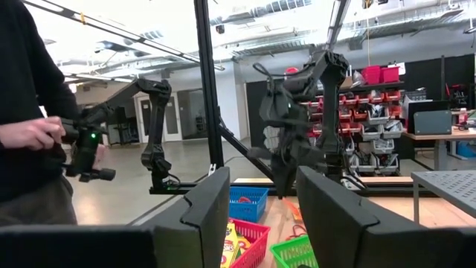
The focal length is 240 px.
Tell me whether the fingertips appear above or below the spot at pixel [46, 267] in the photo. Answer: above
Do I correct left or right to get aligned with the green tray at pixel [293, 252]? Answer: right
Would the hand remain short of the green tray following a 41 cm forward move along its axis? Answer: no
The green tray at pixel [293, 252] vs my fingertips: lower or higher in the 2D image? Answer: lower
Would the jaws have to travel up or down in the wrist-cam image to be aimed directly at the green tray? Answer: down
